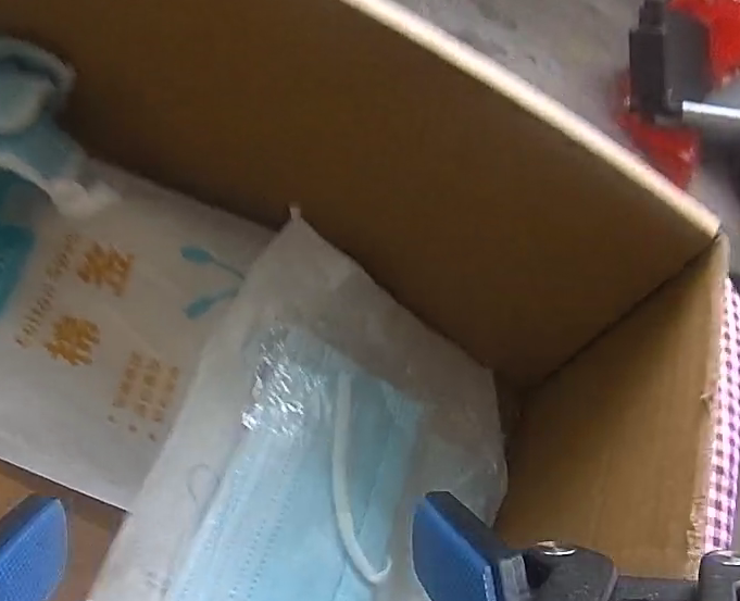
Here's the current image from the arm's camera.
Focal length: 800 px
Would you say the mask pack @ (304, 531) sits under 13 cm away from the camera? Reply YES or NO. NO
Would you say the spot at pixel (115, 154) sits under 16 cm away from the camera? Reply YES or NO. NO
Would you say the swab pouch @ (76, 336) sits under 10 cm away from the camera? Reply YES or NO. NO
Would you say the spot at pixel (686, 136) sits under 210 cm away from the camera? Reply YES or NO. YES
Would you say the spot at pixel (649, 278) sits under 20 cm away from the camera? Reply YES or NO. NO
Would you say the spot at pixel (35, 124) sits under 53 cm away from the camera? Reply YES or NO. YES
